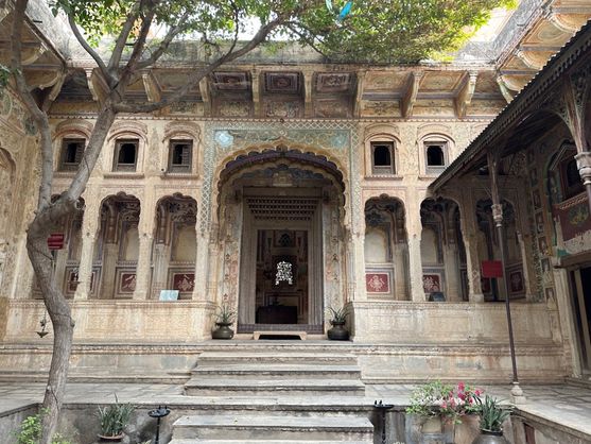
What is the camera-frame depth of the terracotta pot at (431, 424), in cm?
559.4
